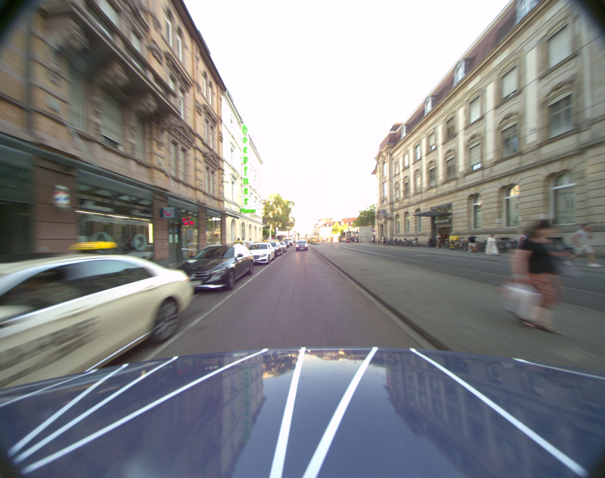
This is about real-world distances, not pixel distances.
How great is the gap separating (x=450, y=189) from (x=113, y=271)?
1151 inches

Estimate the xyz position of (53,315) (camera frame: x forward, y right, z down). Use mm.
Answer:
(2045, -2409, 714)

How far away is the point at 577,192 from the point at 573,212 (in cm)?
170

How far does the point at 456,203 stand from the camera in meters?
23.2

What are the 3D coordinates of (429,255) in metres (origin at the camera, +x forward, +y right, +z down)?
(17.26, 10.19, 1.14)

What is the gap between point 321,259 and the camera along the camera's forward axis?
16.2 m

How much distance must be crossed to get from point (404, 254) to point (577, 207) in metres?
10.2

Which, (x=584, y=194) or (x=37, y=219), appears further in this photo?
(x=584, y=194)

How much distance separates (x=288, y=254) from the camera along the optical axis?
24.6 metres

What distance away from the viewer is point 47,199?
5846mm

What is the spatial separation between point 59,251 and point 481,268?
15.8 meters

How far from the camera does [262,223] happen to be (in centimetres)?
3834

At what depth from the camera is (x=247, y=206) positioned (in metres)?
28.2

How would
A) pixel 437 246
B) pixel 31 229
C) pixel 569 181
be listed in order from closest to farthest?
pixel 31 229
pixel 569 181
pixel 437 246

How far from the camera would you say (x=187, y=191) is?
13.4 m

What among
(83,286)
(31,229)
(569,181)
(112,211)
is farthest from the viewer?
(569,181)

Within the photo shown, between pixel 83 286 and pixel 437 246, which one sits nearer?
pixel 83 286

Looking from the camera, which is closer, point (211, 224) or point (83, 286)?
point (83, 286)

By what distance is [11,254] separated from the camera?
17.9ft

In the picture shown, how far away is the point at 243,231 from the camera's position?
27.4 m

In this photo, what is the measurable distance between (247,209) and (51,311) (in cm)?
2334

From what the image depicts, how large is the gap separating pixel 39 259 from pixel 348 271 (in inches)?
390

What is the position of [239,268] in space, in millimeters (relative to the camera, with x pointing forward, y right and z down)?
(8093, -2439, 1036)
